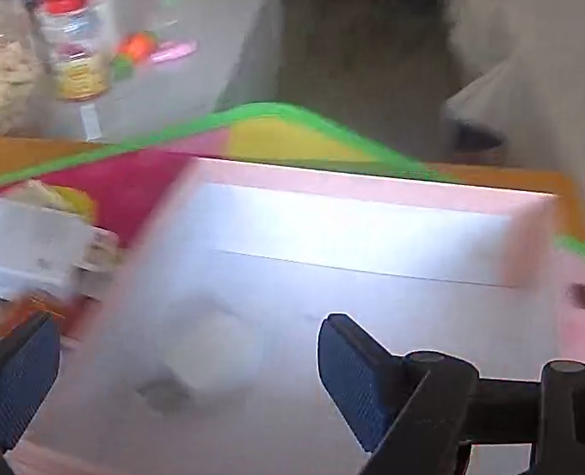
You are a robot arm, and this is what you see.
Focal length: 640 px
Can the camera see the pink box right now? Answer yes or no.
Yes

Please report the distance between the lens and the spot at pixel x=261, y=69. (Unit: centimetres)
114.1cm

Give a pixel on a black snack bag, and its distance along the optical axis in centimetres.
I can't find the black snack bag in this picture.

